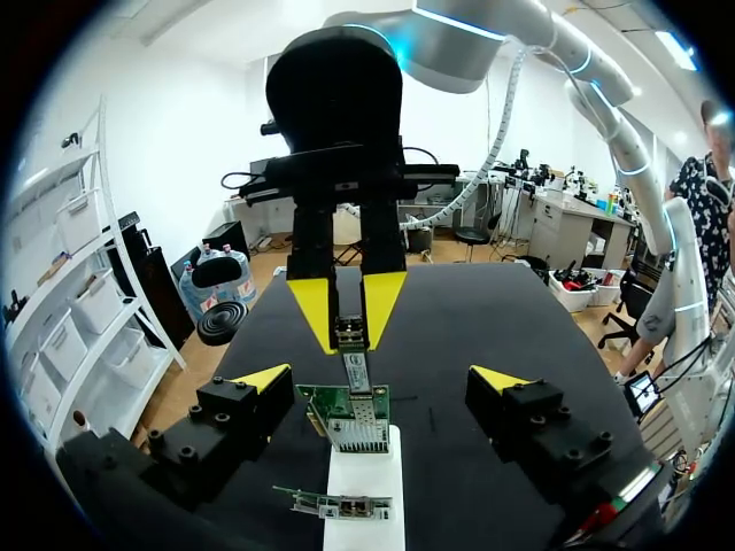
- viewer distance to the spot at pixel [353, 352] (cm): 12.7
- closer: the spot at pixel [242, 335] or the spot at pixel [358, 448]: spot at pixel [358, 448]
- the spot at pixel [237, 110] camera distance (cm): 208.5
